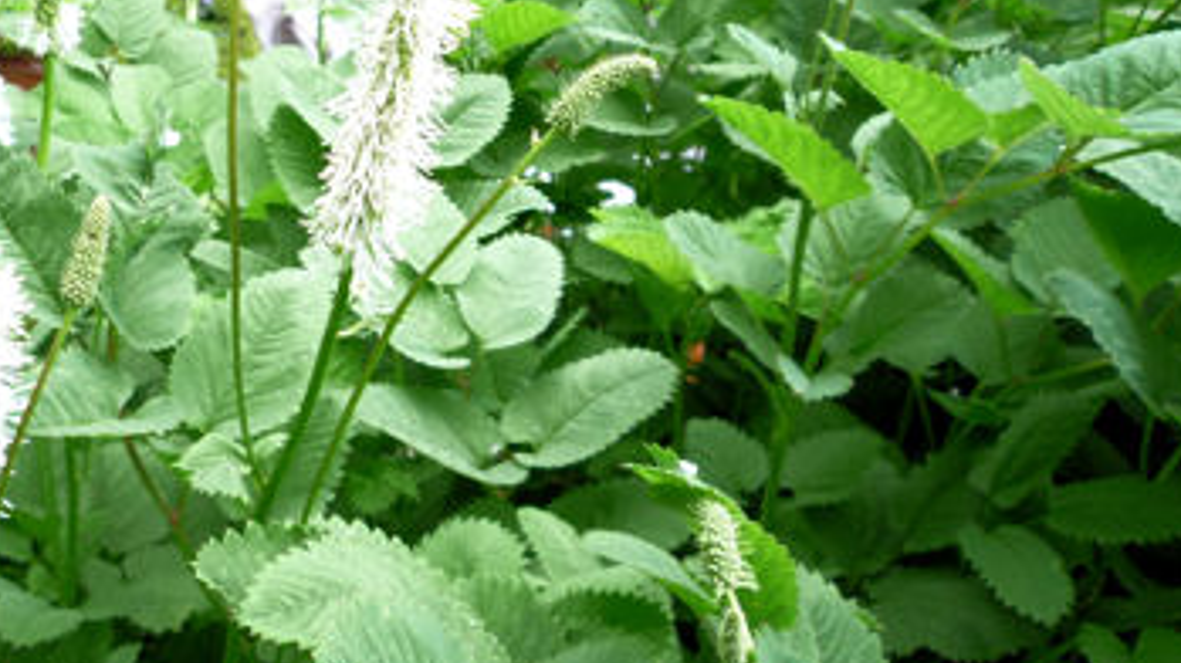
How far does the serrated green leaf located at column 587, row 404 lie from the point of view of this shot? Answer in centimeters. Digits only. 58.9
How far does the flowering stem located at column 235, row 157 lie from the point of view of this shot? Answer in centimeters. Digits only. 51.4
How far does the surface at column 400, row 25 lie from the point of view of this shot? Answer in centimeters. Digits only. 47.8
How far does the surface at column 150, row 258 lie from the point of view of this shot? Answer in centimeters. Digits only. 58.4
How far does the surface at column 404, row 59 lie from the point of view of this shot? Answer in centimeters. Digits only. 47.9
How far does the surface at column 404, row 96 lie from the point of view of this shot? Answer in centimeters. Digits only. 47.8
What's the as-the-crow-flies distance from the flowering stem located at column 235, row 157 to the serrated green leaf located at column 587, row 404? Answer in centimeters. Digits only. 15.3
